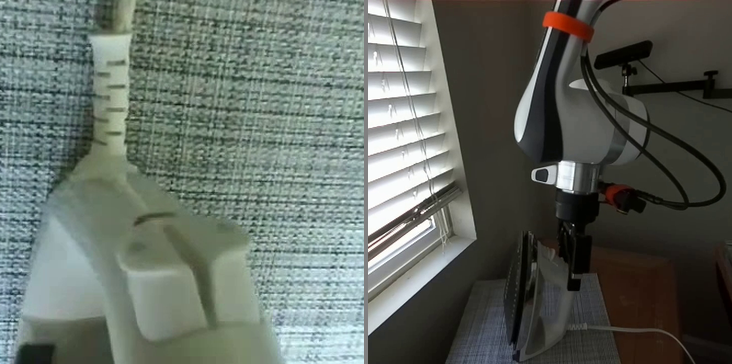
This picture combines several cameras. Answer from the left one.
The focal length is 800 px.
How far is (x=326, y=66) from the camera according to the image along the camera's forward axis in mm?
292

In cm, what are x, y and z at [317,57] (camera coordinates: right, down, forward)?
(4.6, -4.3, 29.0)

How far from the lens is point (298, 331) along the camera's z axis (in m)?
0.335

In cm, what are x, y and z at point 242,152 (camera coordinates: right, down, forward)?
(2.2, -1.0, 29.6)

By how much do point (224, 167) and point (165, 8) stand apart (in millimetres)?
61

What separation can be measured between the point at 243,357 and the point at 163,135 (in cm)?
14.2

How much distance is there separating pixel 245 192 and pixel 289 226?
0.080 feet

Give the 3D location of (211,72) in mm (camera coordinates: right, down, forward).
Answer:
(9, -37, 282)

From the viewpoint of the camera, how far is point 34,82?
269 millimetres

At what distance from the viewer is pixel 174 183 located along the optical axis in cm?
29.4

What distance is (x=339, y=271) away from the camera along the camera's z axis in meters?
0.328

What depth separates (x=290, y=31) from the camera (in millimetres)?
284

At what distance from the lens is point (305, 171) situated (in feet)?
1.003

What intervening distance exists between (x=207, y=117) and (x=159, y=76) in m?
0.023

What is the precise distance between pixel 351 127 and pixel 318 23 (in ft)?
0.137

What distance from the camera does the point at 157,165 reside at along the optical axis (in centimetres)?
29.0

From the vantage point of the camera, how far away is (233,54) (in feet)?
0.923
